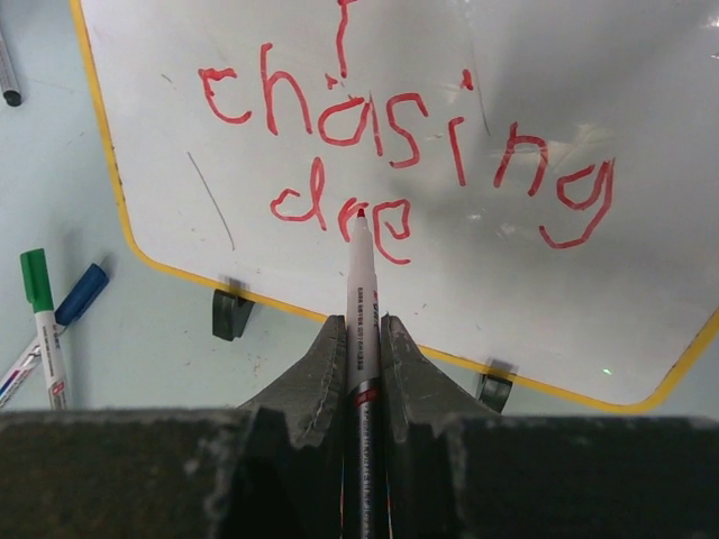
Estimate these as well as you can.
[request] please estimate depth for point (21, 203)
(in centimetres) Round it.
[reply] about 34 centimetres
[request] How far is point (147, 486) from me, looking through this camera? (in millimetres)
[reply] about 32 millimetres
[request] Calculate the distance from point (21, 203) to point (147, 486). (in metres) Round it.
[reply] about 0.38 metres
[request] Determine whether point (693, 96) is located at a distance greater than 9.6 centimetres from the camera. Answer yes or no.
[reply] yes
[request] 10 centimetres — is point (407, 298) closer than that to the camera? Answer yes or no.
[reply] no
